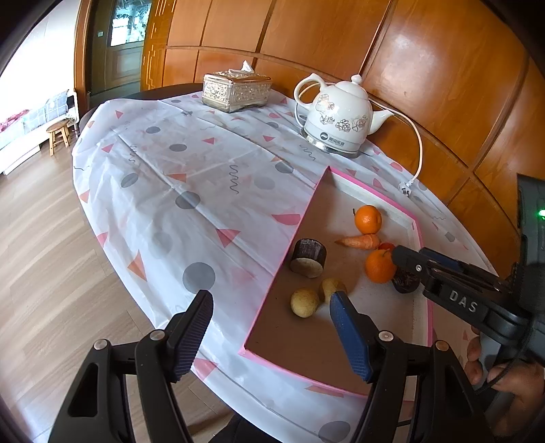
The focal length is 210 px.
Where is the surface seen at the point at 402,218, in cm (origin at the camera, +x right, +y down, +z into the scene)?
(23.0, -3.3, 31.4)

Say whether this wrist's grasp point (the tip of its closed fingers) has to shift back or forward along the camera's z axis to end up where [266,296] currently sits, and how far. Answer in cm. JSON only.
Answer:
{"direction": "forward", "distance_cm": 2.4}

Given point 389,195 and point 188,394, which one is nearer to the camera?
point 389,195

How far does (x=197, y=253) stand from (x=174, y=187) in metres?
0.10

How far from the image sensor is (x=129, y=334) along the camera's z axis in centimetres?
50.3

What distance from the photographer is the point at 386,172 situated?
1.511ft

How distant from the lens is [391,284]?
228 millimetres

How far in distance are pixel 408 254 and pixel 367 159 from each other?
1.341 ft

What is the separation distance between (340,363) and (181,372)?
5.83 inches

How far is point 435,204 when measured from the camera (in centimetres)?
42.6

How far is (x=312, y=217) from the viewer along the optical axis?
26.4 cm

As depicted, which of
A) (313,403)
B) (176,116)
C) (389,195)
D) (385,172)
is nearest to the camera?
(313,403)

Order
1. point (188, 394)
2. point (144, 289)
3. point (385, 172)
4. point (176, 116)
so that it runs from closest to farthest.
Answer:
point (144, 289) < point (176, 116) < point (385, 172) < point (188, 394)

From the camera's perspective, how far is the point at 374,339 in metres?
0.07

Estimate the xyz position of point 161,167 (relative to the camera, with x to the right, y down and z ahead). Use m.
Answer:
(-0.158, -0.101, 0.262)

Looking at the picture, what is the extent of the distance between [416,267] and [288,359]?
0.419 feet

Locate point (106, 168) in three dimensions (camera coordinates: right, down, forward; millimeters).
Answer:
(-256, -108, 239)

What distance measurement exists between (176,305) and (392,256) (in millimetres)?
205

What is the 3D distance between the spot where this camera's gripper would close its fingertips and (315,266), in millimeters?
71

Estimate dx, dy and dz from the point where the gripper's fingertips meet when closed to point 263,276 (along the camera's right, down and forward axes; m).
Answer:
(-0.007, 0.002, 0.067)

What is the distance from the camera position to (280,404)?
0.14 meters

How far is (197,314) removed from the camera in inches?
3.51

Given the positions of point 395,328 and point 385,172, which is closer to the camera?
point 395,328

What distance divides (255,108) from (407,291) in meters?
0.56

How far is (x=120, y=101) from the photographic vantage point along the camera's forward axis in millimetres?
340

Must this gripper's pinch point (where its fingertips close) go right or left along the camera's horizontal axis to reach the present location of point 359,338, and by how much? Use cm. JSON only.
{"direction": "right", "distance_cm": 3.6}

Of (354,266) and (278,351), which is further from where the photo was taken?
(354,266)
